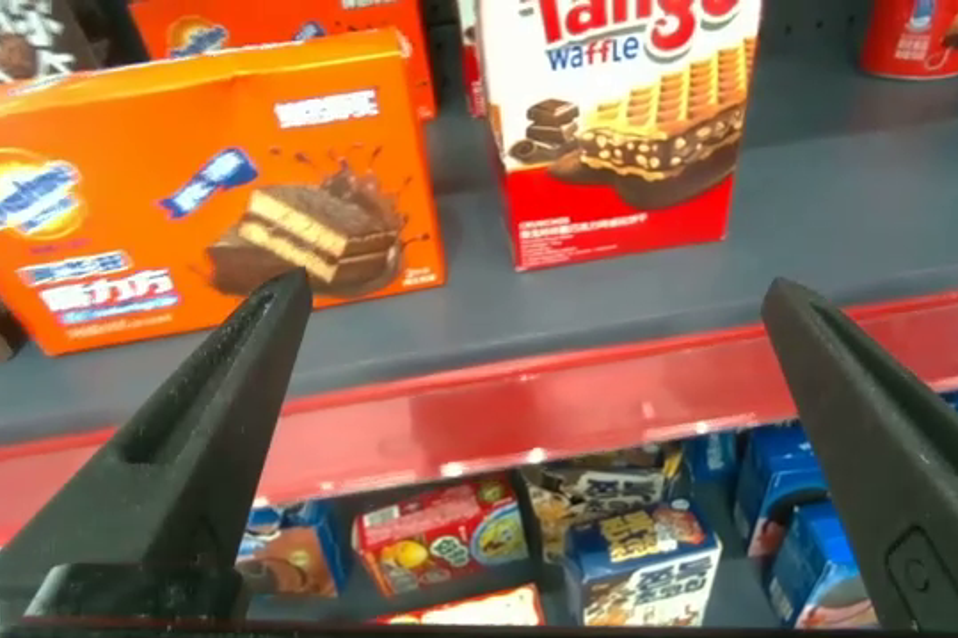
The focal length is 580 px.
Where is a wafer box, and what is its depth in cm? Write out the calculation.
Position in the image: (622, 123)
Edges: (494, 135), (742, 135)
Size in pixels = 742 - 494 = 248 px
Physical size ≈ 9.9 cm
Depth = focal length * physical size / size in pixels = 580 * 9.9 / 248 = 23.2 cm
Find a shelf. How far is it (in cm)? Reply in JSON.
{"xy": [509, 400], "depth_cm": 21.4}
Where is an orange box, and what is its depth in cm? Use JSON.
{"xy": [189, 178], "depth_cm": 20.7}
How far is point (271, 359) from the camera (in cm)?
10.6
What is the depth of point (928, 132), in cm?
32.2
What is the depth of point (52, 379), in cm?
23.1
